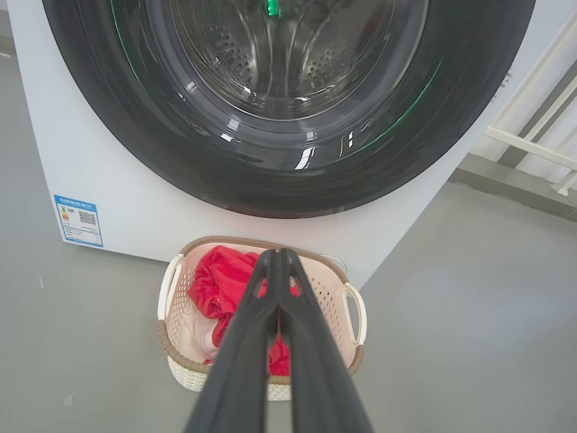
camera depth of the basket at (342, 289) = 51.2 centimeters
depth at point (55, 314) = 46.1 centimeters
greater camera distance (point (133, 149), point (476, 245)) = point (476, 245)
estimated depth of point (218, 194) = 41.2 centimeters
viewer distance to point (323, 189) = 40.5 centimeters
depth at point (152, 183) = 44.3 centimeters
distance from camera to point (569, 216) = 130.3 centimeters
